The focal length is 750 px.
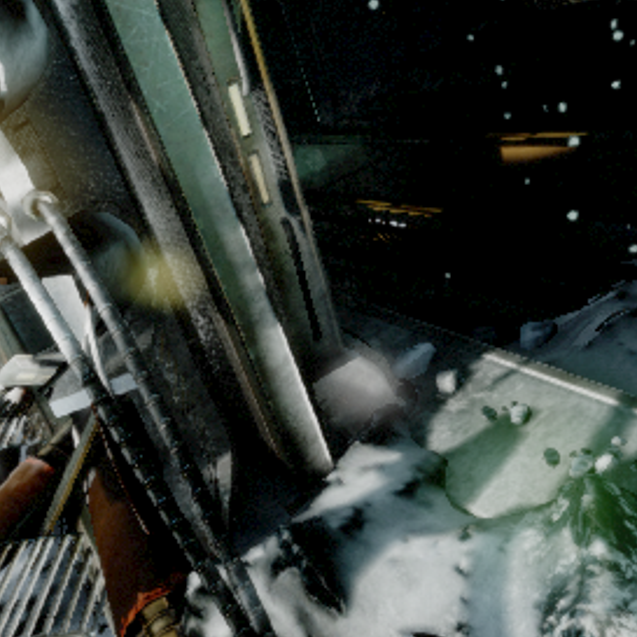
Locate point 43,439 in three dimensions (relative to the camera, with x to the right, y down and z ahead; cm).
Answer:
(-155, 68, 404)

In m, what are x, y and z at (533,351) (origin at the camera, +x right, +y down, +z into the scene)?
(1.09, 0.17, 3.99)

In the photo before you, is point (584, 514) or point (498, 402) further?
point (498, 402)

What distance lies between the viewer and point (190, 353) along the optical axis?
2950 millimetres

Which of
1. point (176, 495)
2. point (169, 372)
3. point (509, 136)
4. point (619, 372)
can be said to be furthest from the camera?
point (509, 136)

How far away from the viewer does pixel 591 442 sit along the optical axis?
8.45 ft

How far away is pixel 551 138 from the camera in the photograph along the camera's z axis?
289 inches

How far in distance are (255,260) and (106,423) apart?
2.84 feet

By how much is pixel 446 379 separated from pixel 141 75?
1.70 metres

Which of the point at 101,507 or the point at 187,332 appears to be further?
the point at 187,332

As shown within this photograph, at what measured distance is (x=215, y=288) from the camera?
2523 millimetres

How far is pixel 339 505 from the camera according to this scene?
8.16 feet

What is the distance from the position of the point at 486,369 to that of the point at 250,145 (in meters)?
1.43

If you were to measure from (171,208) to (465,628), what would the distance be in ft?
5.32

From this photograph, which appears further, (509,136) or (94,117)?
(509,136)

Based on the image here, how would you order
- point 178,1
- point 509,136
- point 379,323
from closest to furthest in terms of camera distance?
point 178,1 < point 379,323 < point 509,136

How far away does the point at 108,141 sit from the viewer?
9.20 feet

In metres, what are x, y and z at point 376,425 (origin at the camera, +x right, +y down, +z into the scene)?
(0.21, 0.41, 2.86)

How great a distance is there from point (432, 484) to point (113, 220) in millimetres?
1403

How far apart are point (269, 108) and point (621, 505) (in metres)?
1.53

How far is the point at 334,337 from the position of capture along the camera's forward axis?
2858mm

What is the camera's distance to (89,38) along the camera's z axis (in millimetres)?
2536

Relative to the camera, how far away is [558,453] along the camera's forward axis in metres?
2.53
